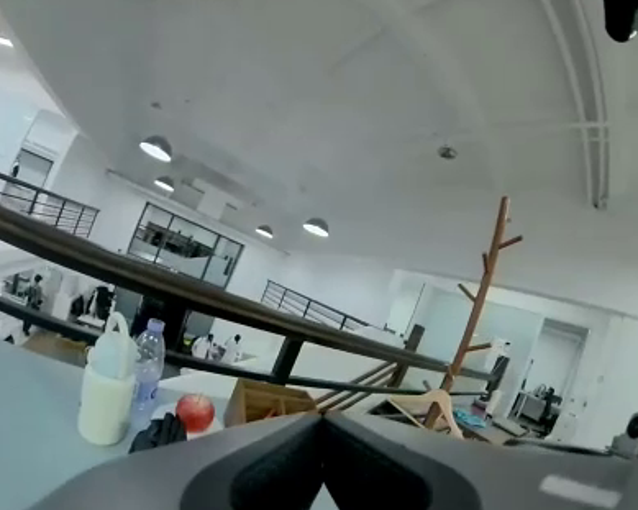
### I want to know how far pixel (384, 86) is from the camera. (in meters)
It's about 2.726 meters away.

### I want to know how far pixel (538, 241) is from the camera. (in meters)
It's about 2.654 meters away.

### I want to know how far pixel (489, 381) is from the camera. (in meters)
It's about 2.261 meters away.

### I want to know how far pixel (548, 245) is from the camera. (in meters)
It's about 2.548 meters away.

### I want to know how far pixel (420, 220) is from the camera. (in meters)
It's about 4.159 meters away.

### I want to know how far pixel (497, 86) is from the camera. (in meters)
It's about 1.954 meters away.

